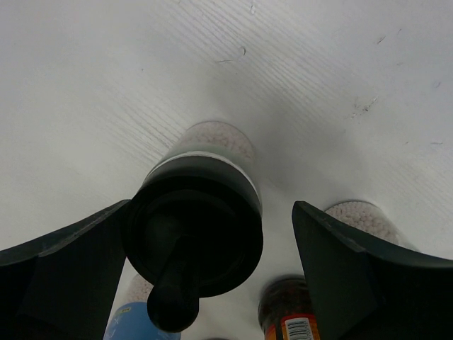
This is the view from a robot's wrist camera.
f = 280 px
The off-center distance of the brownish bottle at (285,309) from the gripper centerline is 2.2 inches right.
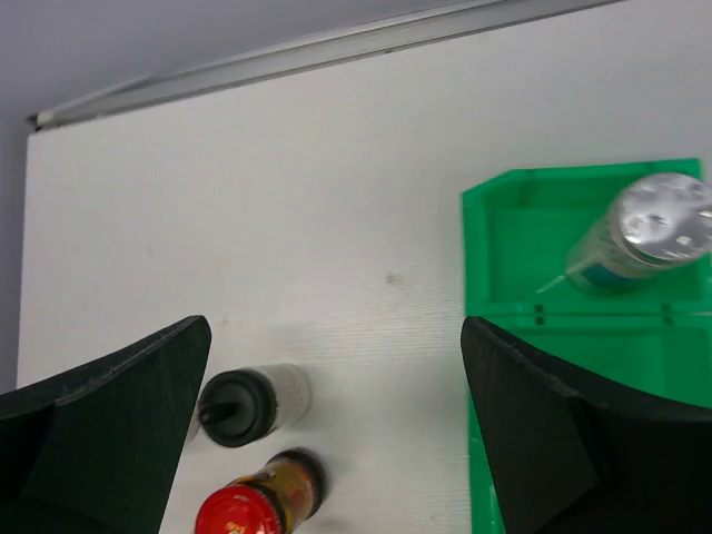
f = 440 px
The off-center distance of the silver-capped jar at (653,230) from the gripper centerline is 7.4 inches right.
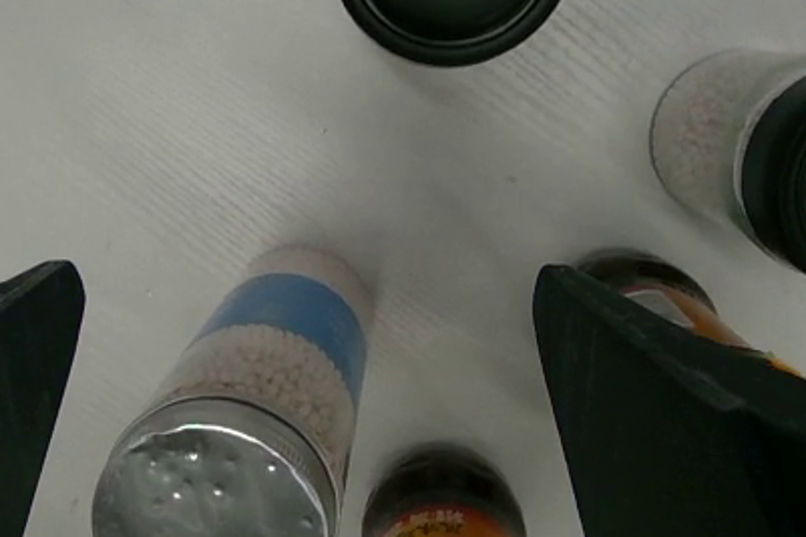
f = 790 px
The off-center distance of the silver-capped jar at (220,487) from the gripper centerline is 0.8 inches left.
